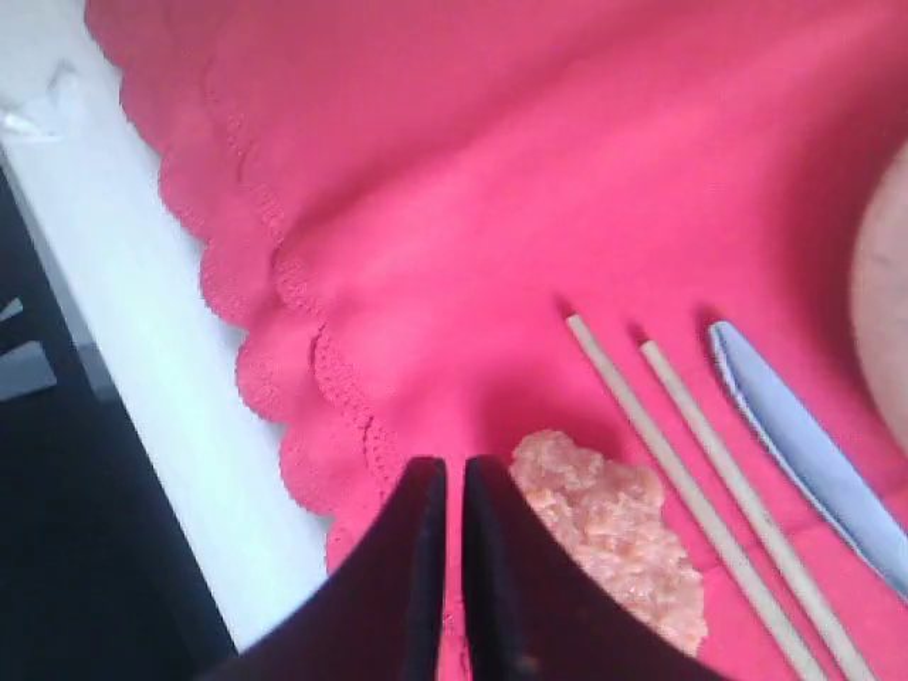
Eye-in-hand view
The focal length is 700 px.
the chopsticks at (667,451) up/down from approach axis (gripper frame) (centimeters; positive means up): -4
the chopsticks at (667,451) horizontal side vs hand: right
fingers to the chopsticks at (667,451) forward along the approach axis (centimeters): 9
